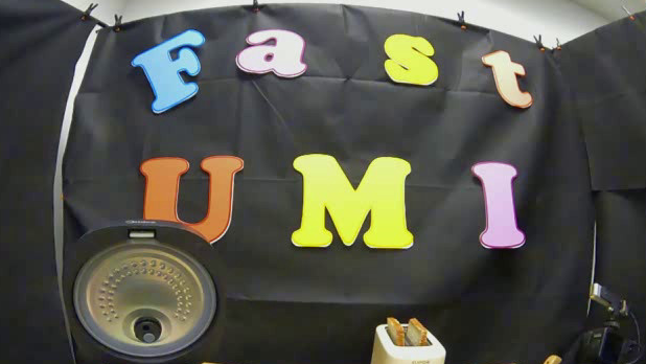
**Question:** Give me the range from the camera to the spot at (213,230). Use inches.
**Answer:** 34.8 inches

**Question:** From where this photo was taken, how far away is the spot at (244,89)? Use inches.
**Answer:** 39.4 inches

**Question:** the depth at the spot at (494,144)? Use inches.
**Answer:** 38.8 inches

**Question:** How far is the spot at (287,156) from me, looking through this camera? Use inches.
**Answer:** 38.0 inches

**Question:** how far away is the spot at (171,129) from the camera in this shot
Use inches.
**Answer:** 37.6 inches

